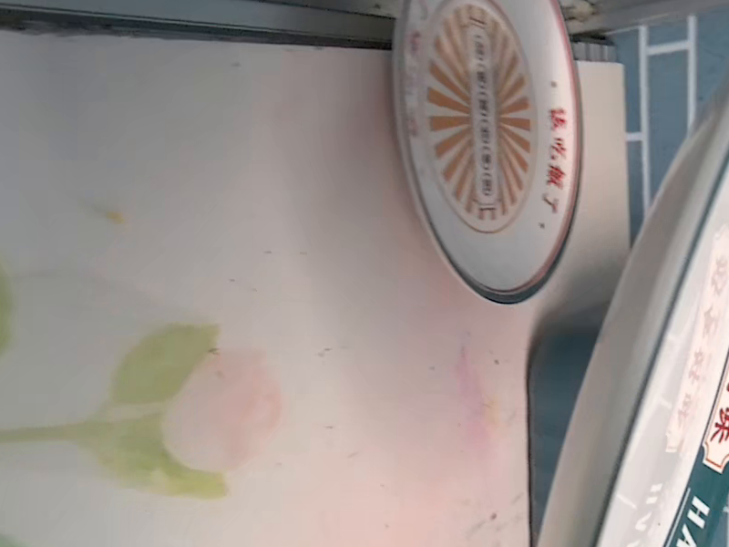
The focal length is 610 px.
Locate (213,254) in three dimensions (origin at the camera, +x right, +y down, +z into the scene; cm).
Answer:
(-4.7, -0.3, 23.1)

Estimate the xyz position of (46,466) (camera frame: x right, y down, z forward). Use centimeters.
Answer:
(-8.5, 5.2, 19.4)

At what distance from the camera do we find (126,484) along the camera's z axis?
0.208m

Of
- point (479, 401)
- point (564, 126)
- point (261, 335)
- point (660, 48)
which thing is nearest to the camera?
point (261, 335)

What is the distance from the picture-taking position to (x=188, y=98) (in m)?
0.226

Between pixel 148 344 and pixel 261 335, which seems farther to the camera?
pixel 261 335

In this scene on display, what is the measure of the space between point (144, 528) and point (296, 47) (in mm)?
168

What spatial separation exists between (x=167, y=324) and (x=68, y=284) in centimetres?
3.0

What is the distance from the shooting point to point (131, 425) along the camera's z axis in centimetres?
21.1

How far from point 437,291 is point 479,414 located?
0.258ft

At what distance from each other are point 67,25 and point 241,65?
0.050 metres

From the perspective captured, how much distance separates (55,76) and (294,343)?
0.348 feet

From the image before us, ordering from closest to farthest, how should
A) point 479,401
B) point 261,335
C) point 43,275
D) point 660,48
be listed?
point 43,275
point 261,335
point 479,401
point 660,48

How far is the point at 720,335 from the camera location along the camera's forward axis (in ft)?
0.469

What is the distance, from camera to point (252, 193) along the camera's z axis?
0.243 meters

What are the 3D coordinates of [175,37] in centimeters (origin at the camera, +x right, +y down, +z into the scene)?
(-5.4, -6.6, 22.8)

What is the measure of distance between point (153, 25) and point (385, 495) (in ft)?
0.637

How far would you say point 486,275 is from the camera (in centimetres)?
32.9

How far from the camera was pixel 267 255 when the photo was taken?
0.246 meters

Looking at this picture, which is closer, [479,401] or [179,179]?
[179,179]

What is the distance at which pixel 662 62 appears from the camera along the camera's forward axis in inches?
19.75

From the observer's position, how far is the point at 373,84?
0.289 metres

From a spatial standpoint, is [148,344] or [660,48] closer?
[148,344]
